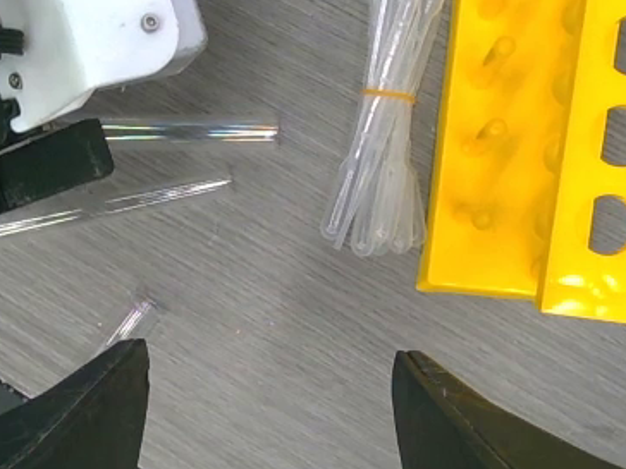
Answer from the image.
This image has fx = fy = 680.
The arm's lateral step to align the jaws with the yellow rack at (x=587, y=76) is 11.1 cm to the right.
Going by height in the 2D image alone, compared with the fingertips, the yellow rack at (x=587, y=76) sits higher.
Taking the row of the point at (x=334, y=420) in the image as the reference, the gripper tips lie above it.
